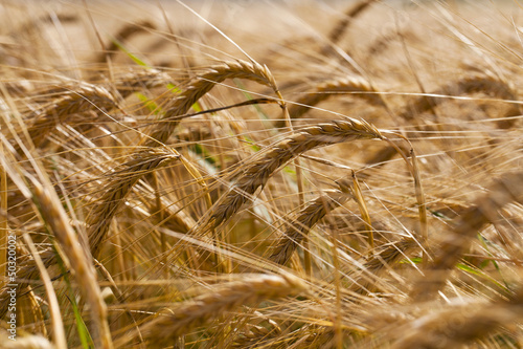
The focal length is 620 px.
What depth does the camera see the wheat ear located at (217, 306) at? Reply in plain English. The camera is separated from the wheat ear located at (217, 306) by 9.8 inches.
Estimate how far from the lens the surface at (225, 210) is. Reply in plain English. Judging by eye, the surface at (225, 210) is 12.7 inches from the camera.
Give me the depth of the surface at (518, 186). Reply in plain English. Measured from the camera, the surface at (518, 186) is 9.1 inches away.
Checking: how far is the surface at (462, 235) from the wheat ear located at (217, 306)? Reply in plain English. Going straight from the surface at (462, 235) to the wheat ear located at (217, 306) covers 3.9 inches.
Depth estimate for the surface at (372, 257), please. Reply in plain English. The surface at (372, 257) appears at a camera distance of 12.7 inches.
